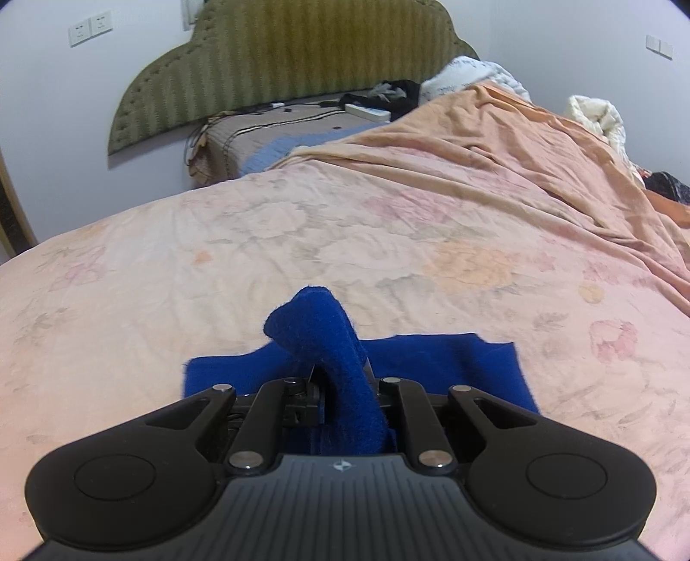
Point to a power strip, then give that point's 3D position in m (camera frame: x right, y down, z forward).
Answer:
(371, 112), at (0.096, -0.549, 0.911)

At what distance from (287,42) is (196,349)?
4.212ft

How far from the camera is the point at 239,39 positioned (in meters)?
0.909

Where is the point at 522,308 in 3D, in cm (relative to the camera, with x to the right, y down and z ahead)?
(17.5, 2.1, 27.8)

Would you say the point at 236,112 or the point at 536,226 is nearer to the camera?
the point at 536,226

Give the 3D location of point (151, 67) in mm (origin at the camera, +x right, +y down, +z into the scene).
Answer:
(-677, -782, 803)

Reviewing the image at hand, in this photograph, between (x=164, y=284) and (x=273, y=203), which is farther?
(x=273, y=203)

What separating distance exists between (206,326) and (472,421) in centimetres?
25.8

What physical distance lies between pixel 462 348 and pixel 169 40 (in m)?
1.313

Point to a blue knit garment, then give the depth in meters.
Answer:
(436, 358), 0.239 meters

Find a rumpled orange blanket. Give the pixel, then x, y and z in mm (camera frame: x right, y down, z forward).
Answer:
(518,143), at (333, -271, 498)

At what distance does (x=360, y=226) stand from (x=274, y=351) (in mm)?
198

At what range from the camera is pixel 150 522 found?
38 millimetres

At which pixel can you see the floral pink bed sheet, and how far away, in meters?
(302, 242), 0.365 meters

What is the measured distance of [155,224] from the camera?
1.365 feet

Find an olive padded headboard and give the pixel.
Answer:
(285, 56)

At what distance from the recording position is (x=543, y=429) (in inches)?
2.38

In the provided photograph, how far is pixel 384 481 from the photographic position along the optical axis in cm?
5.5

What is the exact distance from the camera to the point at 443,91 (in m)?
0.617

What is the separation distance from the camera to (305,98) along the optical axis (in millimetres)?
1216

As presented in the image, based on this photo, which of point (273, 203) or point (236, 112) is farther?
point (236, 112)

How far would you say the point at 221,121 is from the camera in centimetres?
98.5
